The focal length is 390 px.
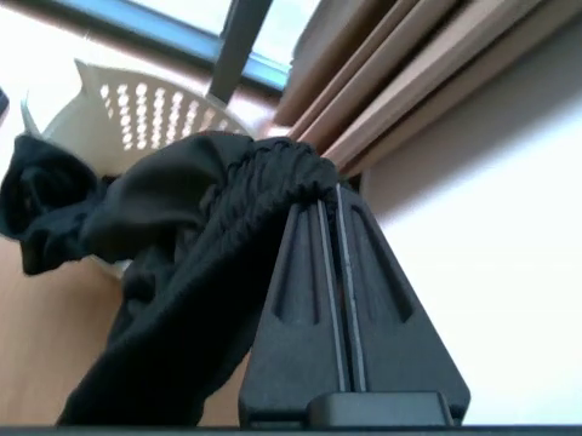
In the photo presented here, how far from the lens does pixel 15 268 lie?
0.887m

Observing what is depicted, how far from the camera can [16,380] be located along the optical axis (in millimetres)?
827

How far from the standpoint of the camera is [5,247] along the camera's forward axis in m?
0.895

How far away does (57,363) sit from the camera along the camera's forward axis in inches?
34.13

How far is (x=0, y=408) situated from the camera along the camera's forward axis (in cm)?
80.6
